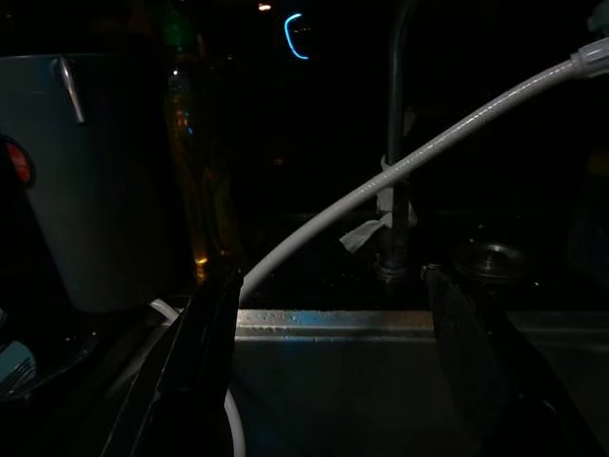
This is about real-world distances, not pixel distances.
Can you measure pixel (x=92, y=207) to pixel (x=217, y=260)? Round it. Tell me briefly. Best guess: 13 cm.
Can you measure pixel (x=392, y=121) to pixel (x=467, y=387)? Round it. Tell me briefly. Best guess: 30 cm.
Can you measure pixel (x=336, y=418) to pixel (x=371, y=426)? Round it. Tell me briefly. Best guess: 4 cm.
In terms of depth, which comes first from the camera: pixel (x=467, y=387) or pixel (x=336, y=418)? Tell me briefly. It looks like pixel (x=467, y=387) is nearer.
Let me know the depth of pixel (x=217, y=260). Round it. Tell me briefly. Around 41 cm.
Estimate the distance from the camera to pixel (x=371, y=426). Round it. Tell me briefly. 39 cm from the camera.
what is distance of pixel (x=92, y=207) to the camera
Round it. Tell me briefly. About 35 cm.
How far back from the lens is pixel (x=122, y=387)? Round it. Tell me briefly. About 34 cm from the camera.
